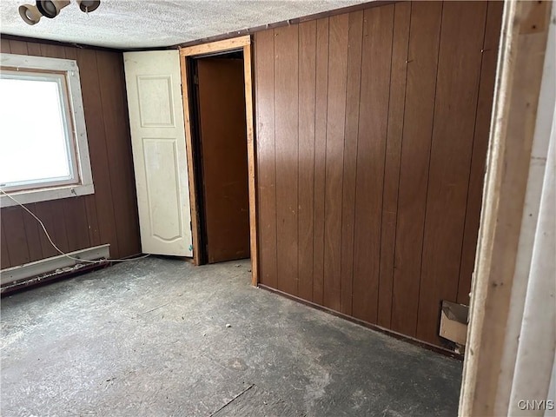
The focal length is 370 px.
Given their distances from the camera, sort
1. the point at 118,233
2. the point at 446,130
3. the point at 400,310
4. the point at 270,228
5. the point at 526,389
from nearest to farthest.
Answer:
the point at 526,389 → the point at 446,130 → the point at 400,310 → the point at 270,228 → the point at 118,233

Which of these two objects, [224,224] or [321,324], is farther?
[224,224]

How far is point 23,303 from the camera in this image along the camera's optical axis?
3127mm

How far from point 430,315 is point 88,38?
3.49m

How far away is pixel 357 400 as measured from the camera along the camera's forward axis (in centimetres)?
201

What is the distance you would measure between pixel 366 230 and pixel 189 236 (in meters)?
2.04

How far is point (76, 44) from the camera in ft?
11.1

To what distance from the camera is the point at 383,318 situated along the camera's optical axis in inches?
103

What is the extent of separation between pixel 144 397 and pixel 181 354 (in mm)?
407

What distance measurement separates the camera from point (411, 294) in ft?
8.04

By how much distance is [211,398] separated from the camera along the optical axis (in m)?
2.04

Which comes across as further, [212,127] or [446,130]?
[212,127]

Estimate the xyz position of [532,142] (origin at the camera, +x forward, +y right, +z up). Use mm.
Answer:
(393, 269, 70)

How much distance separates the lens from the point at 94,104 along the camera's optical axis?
360cm

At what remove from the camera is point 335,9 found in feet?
7.89

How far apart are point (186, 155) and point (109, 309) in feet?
5.25

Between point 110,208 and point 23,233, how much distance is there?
0.81m

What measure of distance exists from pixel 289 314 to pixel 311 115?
154 cm

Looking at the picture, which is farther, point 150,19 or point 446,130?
point 150,19

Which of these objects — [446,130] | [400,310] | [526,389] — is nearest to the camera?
[526,389]

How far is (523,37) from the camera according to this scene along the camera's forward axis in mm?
380

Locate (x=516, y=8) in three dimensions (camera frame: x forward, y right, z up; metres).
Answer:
(0.39, 0.25, 0.21)

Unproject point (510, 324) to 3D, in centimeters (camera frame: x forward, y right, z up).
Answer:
(44, 27, -14)
